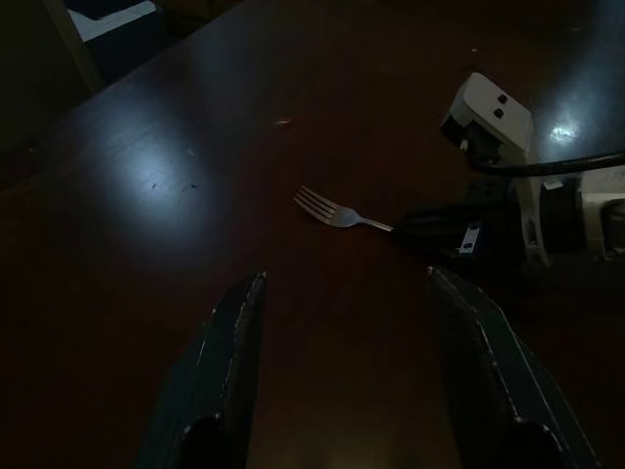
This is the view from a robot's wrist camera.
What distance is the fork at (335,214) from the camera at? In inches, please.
13.6
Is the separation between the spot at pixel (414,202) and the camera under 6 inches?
no
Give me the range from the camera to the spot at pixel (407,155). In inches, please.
15.2
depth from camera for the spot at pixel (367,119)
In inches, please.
16.8
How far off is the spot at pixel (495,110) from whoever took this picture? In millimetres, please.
246
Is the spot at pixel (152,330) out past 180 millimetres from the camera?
yes
